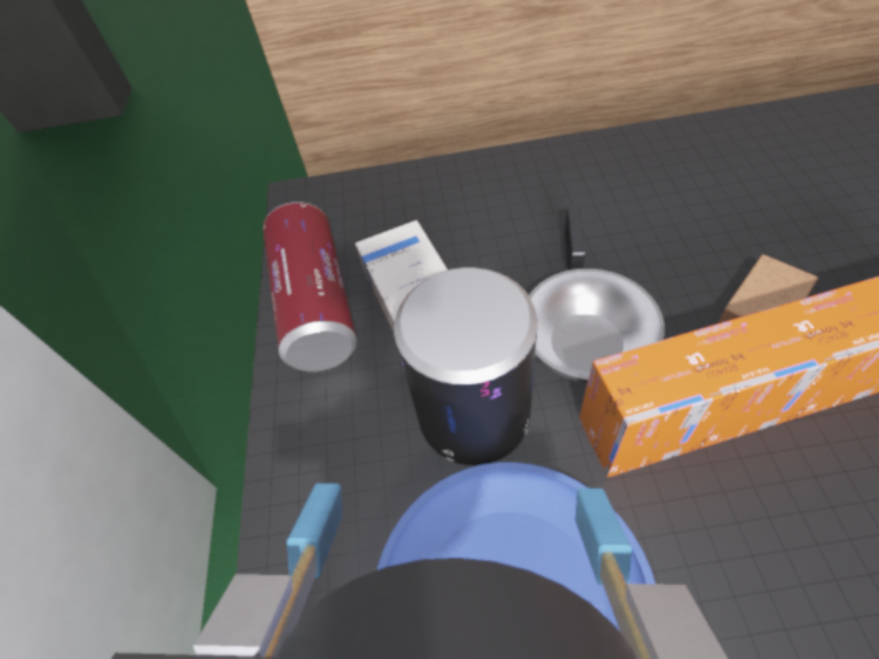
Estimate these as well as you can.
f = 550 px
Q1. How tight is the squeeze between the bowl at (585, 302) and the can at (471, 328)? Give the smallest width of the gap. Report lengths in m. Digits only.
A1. 0.014

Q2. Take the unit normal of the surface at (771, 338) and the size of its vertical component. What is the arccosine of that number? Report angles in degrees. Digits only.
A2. 0

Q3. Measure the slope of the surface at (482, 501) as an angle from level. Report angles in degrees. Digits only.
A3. 22

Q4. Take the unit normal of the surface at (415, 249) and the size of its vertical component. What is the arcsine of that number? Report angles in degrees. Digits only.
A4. 90

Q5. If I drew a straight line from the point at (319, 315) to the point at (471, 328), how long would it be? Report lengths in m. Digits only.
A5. 0.132

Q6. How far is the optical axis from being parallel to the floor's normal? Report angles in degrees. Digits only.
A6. 36

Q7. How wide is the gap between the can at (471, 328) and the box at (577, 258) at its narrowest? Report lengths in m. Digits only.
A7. 0.100

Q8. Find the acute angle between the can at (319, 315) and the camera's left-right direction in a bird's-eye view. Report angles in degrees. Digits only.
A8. 74

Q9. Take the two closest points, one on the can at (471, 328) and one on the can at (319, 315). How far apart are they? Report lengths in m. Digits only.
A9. 0.057

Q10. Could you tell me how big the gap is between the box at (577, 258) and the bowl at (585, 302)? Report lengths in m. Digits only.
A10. 0.014

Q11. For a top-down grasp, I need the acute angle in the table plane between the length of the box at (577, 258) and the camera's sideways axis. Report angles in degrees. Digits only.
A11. 86

